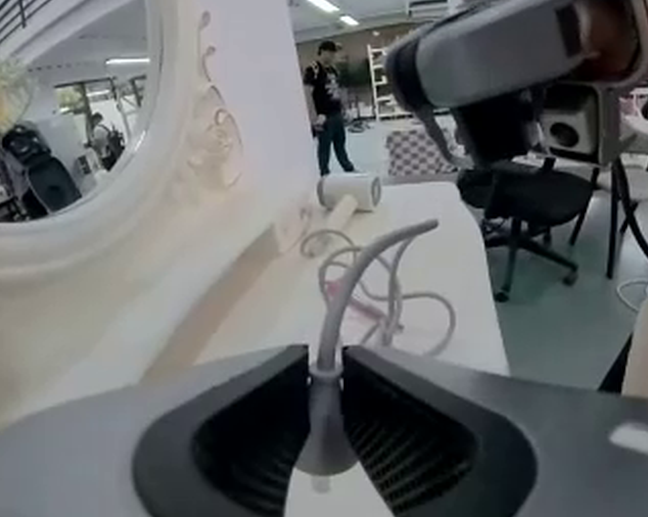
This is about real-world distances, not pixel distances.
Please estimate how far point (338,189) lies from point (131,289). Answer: Close to 40.2cm.
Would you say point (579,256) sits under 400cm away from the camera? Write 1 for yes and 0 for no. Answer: 1
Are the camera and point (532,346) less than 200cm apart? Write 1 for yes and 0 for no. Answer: 1
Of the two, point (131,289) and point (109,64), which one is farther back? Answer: It would be point (109,64).
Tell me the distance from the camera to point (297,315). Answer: Its depth is about 39.1cm.
